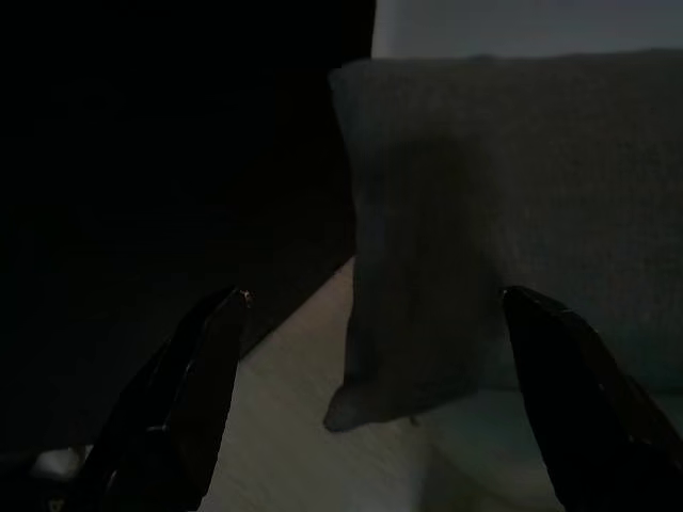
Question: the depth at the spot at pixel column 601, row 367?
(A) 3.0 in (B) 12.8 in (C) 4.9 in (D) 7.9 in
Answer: (A) 3.0 in

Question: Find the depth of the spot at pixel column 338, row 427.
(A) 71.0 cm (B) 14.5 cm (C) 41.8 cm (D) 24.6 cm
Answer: (D) 24.6 cm

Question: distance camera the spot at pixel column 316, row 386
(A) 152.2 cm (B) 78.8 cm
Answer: (B) 78.8 cm

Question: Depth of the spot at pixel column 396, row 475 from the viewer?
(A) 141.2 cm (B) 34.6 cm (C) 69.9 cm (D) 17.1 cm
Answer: (C) 69.9 cm

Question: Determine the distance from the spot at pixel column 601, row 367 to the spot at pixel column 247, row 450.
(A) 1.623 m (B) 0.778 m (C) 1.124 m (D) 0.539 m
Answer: (B) 0.778 m

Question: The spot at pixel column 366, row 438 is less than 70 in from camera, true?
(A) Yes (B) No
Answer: (A) Yes

